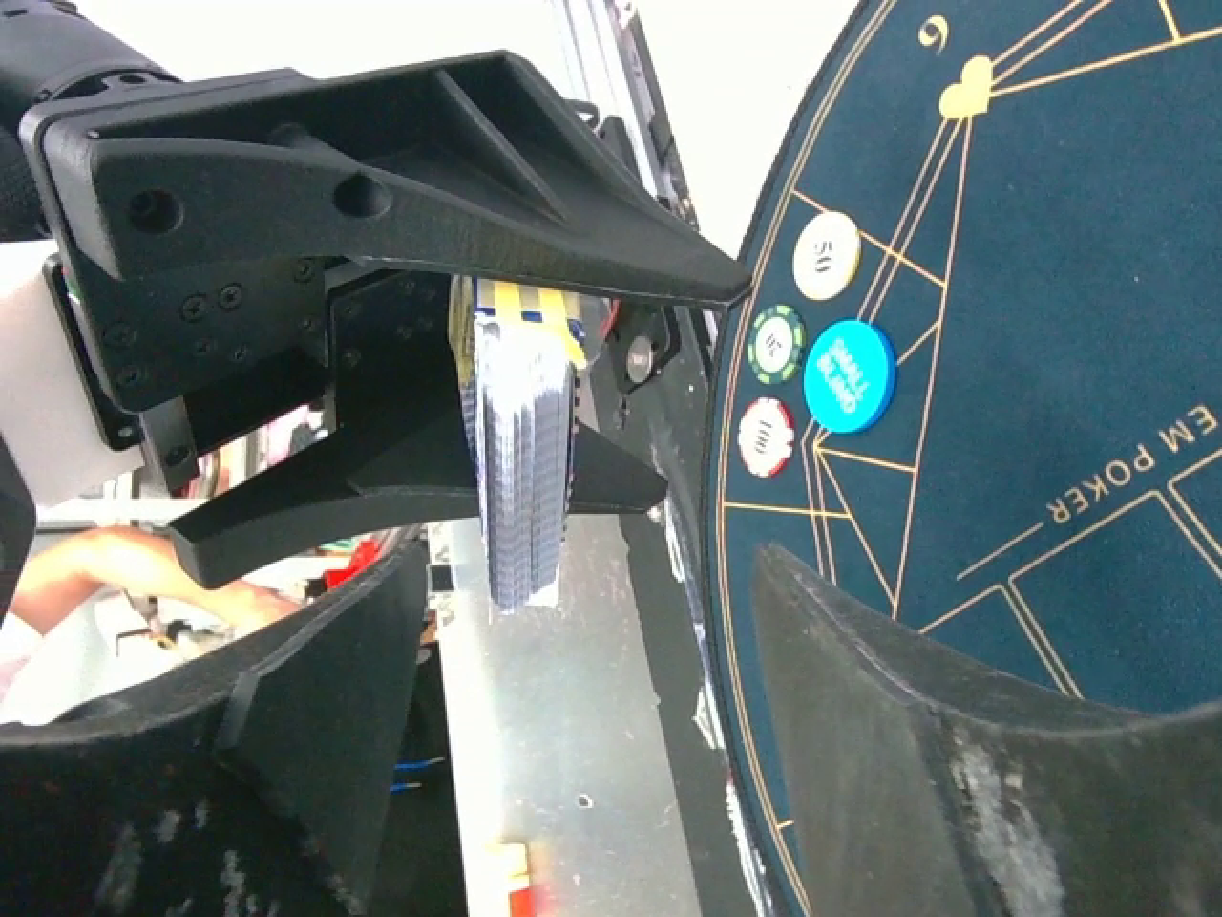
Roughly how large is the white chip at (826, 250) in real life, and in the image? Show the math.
Actual size ~ 4.2 cm
Edges: (826, 213), (826, 300)
Size in the image = 300 - 213 = 87 px
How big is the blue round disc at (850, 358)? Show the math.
Actual size ~ 5.0 cm
Edges: (850, 319), (850, 432)
Size in the image = 432 - 319 = 113 px
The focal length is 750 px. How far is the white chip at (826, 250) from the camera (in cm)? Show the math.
Depth = focal length * actual size / size in the image = 750 * 4.2 / 87 = 36.2 cm
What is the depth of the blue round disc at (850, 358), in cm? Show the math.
Depth = focal length * actual size / size in the image = 750 * 5.0 / 113 = 33.2 cm
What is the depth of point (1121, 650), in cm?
23.8
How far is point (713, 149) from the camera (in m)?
0.440
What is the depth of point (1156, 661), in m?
0.229
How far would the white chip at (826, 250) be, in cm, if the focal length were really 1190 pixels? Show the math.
Depth = focal length * actual size / size in the image = 1190 * 4.2 / 87 = 57.4 cm
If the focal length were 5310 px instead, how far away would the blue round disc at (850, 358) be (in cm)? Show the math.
Depth = focal length * actual size / size in the image = 5310 * 5.0 / 113 = 235.0 cm
